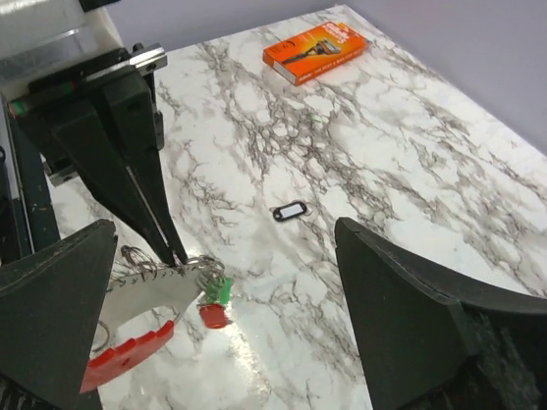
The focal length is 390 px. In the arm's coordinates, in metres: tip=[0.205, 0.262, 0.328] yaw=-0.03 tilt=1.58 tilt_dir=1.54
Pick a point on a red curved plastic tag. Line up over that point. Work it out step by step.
Red curved plastic tag: at (119, 360)
Going straight down, the gripper lands at: (226, 396)
Offset right in the image: about -0.066 m
Offset up in the image: about -0.013 m (as if seen from straight overhead; perspective puts the point's pixel above the landing spot)
Image right, in the arm's axes = (cos(yaw), sin(yaw)) = (cos(-0.03), sin(-0.03)) = (1.000, -0.030)
Image up, in the arm's axes = (-sin(yaw), cos(yaw)) = (0.030, 1.000)
Move = offset right * image right + offset up * image up = -0.066 * (1.000, -0.030) + (-0.013) * (0.030, 1.000) = (-0.066, -0.011) m
New position = tip + move = (0.205, 0.262) + (-0.066, -0.011) = (0.139, 0.251) m
Length of the move = sqrt((-0.066)^2 + (-0.011)^2) = 0.067 m
Lined up before the move (within 0.02 m)? 0.067 >= 0.02, so no
